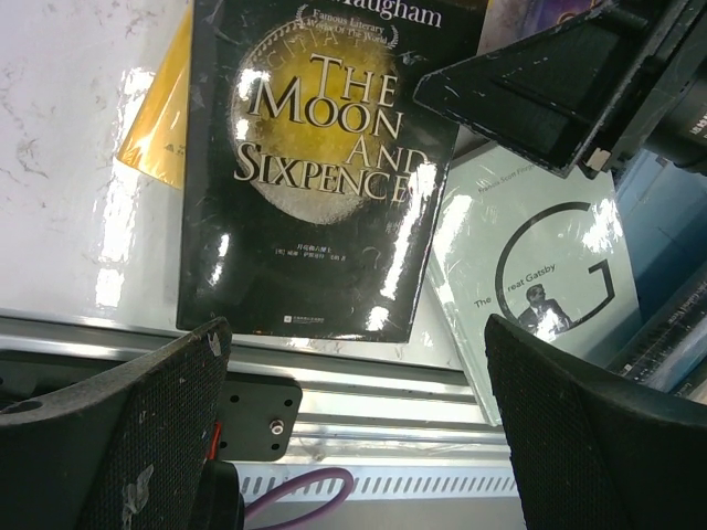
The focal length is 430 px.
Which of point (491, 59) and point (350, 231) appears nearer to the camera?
point (491, 59)

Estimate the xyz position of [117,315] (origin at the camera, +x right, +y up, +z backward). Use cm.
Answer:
(-15.7, -3.1, -27.8)

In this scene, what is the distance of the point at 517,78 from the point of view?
0.190 meters

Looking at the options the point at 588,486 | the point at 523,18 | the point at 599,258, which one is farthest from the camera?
the point at 599,258

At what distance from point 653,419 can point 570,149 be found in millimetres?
157

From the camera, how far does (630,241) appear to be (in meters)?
0.348

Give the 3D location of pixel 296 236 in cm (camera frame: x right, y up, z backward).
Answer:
(-3.7, 1.8, -25.5)

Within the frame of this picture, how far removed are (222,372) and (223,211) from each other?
0.418ft

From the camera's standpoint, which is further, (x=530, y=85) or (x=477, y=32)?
(x=477, y=32)

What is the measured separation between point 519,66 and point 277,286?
0.569 ft

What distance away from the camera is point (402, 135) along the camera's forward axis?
0.246m

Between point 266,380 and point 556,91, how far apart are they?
0.848ft

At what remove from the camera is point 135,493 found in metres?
0.086

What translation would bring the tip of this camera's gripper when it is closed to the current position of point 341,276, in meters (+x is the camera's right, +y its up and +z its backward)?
(-0.010, 0.013, -0.119)

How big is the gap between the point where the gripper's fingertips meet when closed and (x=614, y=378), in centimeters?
8.1

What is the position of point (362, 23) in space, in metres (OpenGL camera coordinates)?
(0.001, 0.126, -0.223)

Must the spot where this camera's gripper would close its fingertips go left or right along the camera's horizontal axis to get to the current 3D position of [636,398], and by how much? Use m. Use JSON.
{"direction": "right", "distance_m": 0.052}

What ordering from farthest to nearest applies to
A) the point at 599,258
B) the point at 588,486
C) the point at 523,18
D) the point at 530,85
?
the point at 599,258 → the point at 523,18 → the point at 530,85 → the point at 588,486

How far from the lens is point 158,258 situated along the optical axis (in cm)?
27.4

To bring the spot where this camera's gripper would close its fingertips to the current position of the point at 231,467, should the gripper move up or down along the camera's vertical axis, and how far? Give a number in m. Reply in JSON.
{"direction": "down", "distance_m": 0.082}

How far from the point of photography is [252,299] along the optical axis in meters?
0.264

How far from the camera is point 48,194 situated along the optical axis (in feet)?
0.799

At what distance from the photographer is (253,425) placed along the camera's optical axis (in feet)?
1.067

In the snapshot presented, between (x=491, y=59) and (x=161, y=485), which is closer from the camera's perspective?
(x=161, y=485)

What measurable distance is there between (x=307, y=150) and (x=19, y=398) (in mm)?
232

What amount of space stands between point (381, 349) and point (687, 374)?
30.9cm

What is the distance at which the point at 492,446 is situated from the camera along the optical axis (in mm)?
428
